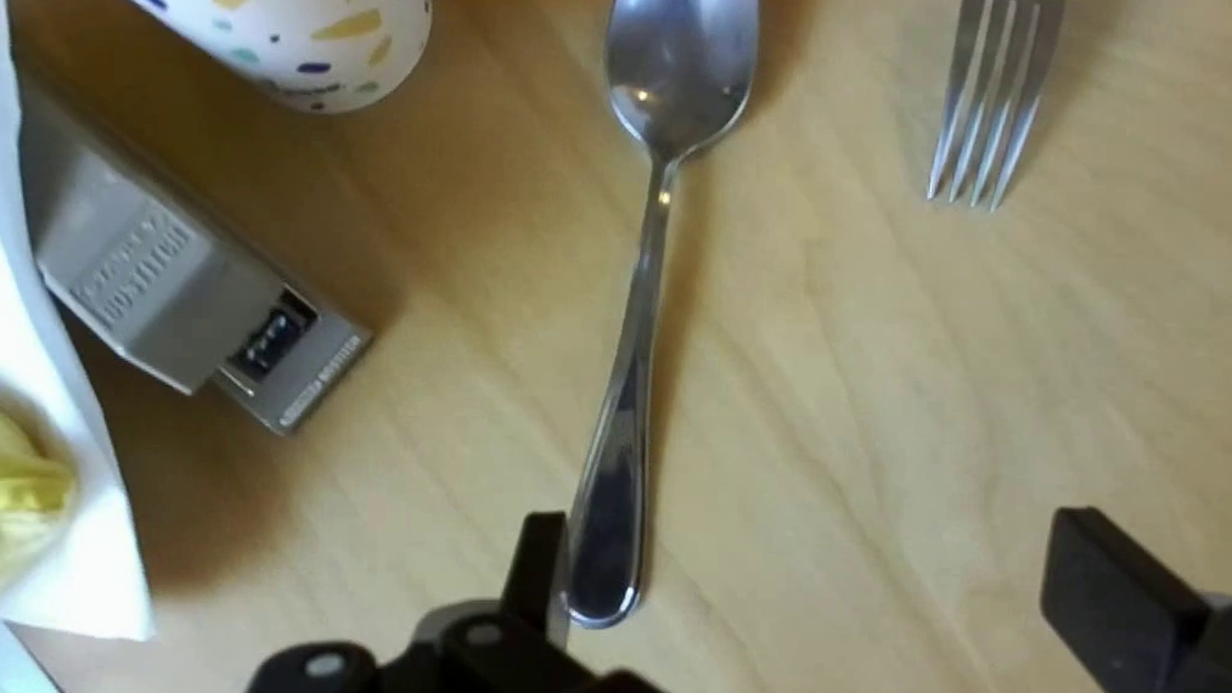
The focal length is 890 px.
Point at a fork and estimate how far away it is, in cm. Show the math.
Position in the image: (1020, 83)
Edge pixels: (947, 84), (1039, 101)
Size in the image = √((1039 - 947)² + (101 - 84)²) = 94 px
Actual size ≈ 2.6 cm
Distance from the camera = focal length · actual size / size in the image = 890 · 2.6 / 94 = 24.6 cm
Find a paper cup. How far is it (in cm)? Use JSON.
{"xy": [324, 44], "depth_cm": 20.8}
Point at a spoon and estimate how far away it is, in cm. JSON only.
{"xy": [680, 28], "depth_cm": 24.0}
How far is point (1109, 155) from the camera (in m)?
0.254
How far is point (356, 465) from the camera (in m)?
0.245
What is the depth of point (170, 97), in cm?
25.4
